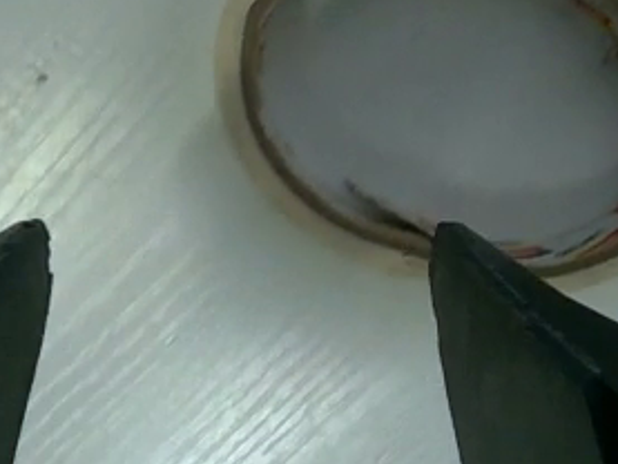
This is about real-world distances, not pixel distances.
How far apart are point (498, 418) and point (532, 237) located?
0.310 ft

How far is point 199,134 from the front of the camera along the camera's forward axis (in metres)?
0.195

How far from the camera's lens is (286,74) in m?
0.191

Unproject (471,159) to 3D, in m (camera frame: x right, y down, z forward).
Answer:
(0.036, -0.016, 0.195)

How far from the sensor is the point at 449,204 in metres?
0.197

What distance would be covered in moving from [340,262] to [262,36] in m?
0.053

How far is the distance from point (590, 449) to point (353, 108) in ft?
0.407

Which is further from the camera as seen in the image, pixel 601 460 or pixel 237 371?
pixel 237 371

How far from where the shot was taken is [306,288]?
20.3cm

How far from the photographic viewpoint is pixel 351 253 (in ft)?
0.603

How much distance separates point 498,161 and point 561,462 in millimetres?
116

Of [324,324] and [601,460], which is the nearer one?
[601,460]

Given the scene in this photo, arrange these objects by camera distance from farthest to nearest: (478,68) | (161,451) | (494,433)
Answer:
1. (161,451)
2. (478,68)
3. (494,433)

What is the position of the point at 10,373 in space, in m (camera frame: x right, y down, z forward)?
(-0.044, 0.021, 0.129)

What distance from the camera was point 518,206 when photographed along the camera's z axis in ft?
0.646

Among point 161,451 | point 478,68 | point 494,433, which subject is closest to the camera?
point 494,433

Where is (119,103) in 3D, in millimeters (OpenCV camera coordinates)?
(-43, -29, 194)

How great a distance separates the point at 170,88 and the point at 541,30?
82 millimetres

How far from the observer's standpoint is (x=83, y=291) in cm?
20.4

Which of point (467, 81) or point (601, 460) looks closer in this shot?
point (601, 460)

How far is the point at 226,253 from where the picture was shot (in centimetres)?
20.1

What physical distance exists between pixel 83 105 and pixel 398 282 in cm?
8.1

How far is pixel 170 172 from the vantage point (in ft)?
0.647
